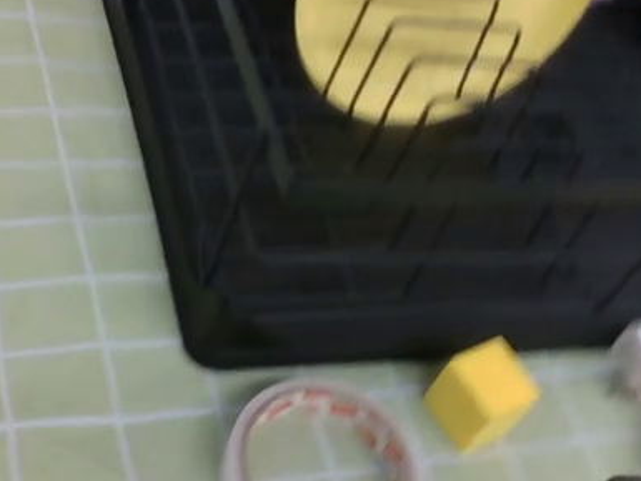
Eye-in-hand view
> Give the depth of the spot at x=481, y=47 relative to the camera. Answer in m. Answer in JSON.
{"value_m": 0.633}
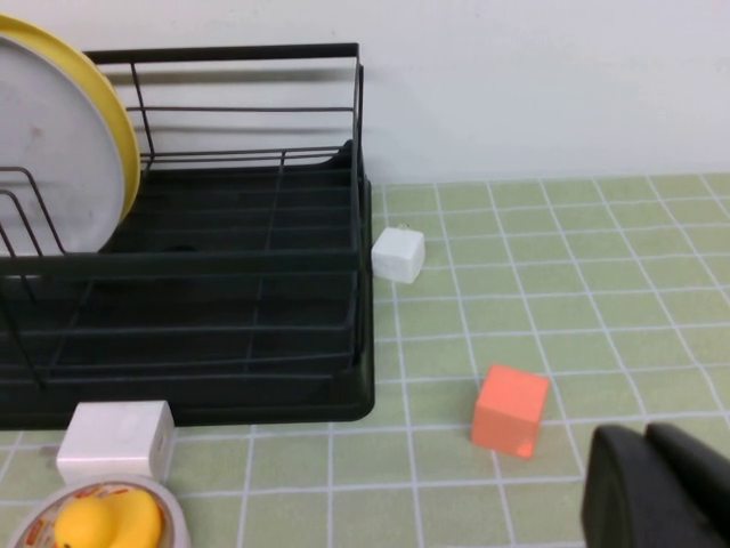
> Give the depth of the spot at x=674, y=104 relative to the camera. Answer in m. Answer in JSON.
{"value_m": 0.638}
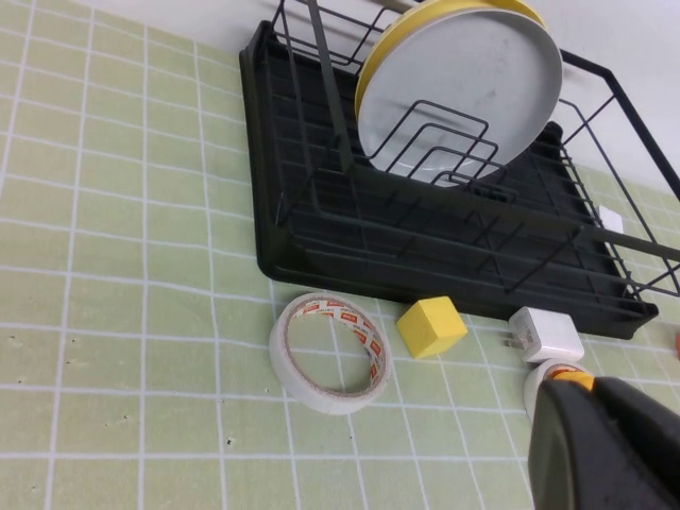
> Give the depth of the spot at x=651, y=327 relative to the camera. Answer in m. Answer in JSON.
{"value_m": 0.725}
